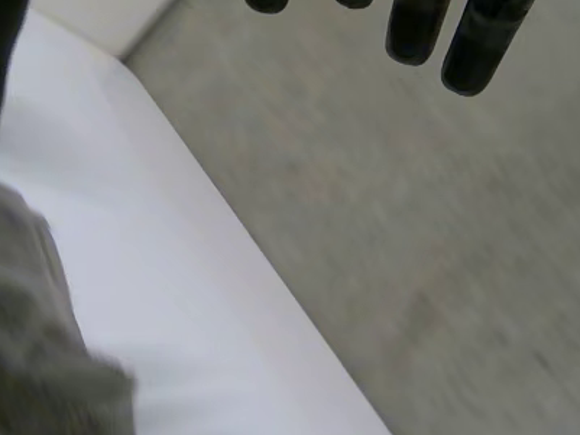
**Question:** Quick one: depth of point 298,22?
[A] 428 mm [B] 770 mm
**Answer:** B

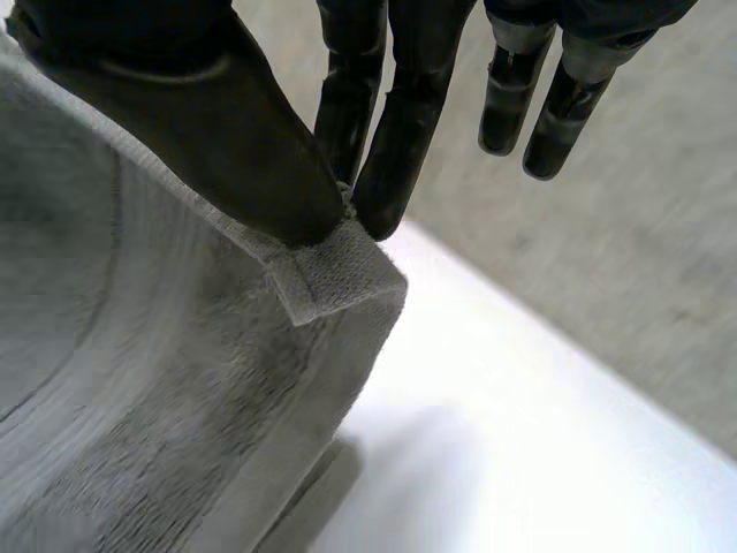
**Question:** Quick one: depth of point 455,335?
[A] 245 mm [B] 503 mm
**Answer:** B

